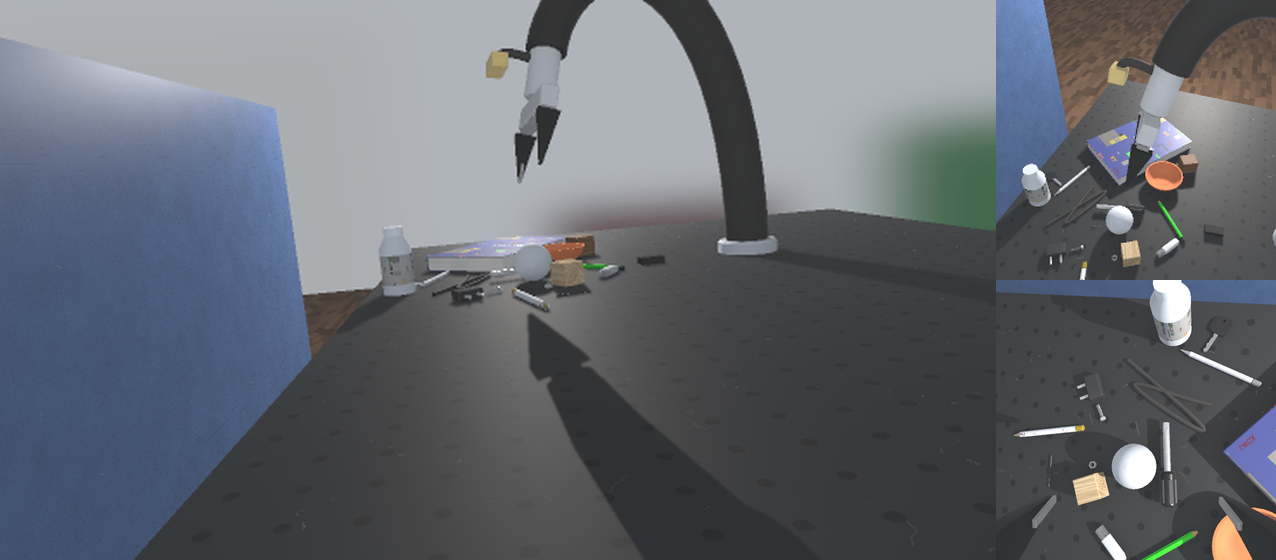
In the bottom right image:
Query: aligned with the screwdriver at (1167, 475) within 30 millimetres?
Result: Nope.
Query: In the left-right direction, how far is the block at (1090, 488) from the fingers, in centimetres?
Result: 6.2 left
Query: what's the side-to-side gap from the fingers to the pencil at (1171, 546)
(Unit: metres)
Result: 0.042 right
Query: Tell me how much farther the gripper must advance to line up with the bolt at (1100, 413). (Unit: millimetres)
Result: 189
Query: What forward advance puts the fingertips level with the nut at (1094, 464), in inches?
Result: 6.7
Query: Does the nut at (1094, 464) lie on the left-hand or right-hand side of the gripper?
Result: left
